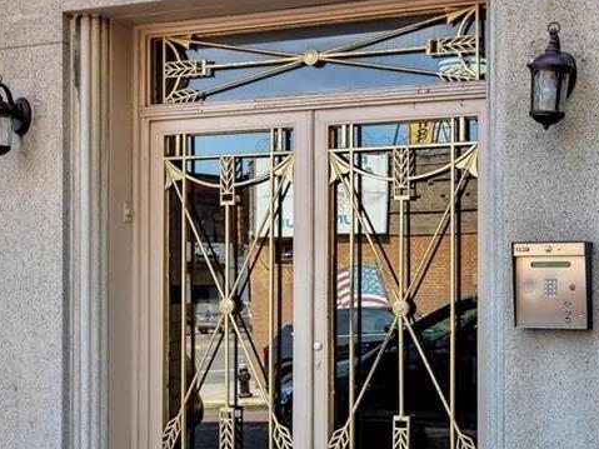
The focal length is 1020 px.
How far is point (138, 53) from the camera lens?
6.28m

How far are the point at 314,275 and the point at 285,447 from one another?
0.98 m

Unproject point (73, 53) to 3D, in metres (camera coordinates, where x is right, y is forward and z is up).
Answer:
(-1.28, 6.09, 0.97)

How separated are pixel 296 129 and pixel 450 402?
1.74 m

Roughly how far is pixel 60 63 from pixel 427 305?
8.22 ft

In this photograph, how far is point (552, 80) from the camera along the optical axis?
178 inches

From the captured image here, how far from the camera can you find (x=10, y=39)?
6.24 metres

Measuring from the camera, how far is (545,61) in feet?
14.8

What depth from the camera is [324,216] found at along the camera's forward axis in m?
5.68

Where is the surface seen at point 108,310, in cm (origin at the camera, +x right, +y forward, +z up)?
(-108, 603, -50)

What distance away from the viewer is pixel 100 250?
6035 mm

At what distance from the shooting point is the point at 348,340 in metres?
5.61

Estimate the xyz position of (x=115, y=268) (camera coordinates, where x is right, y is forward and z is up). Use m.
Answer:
(-1.05, 6.09, -0.26)

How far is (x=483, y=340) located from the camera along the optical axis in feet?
16.9

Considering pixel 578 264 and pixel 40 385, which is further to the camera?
pixel 40 385

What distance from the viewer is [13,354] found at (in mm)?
6123

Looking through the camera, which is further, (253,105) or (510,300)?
(253,105)

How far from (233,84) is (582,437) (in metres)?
2.83

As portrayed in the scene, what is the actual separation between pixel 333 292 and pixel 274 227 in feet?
1.72

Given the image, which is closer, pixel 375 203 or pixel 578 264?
pixel 578 264

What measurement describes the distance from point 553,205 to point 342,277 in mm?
1401
